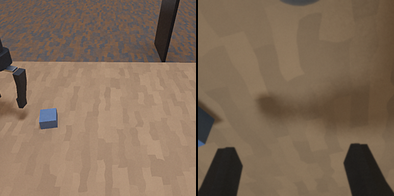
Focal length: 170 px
What's the depth of pixel [366, 22] in this frame (centimeters)? A rough figure will do. Leave out the unit.
Answer:
11
What's the depth of pixel [291, 69] in this frame (centimeters)? A rough figure will do. Leave out the unit.
Answer:
13
What's the depth of pixel [392, 68] in this frame (centimeters)? A rough figure will do. Leave out the unit.
Answer:
14
What's the depth of pixel [322, 48] in this frame (centimeters)? A rough figure will do. Leave out the unit.
Answer:
12
What's the depth of pixel [347, 5] in this frame (centimeters)? A rough figure will do. Leave out the unit.
Answer:
11
What's the depth of pixel [204, 93] in this frame (centimeters)? A rough figure will do. Leave out the unit.
Answer:
14
